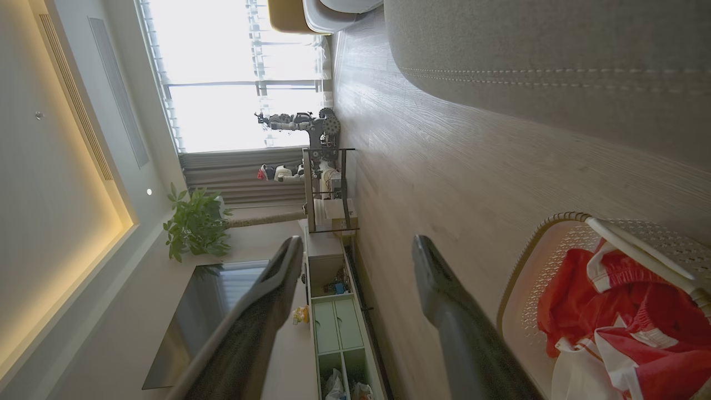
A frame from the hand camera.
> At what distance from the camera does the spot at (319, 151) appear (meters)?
3.89 m
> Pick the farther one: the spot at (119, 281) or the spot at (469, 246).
the spot at (119, 281)
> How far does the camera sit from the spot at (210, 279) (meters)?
3.15 m
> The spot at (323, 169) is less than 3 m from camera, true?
no
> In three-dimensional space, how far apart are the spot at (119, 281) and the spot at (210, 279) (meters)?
1.03 m
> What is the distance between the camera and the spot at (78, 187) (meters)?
2.83 m
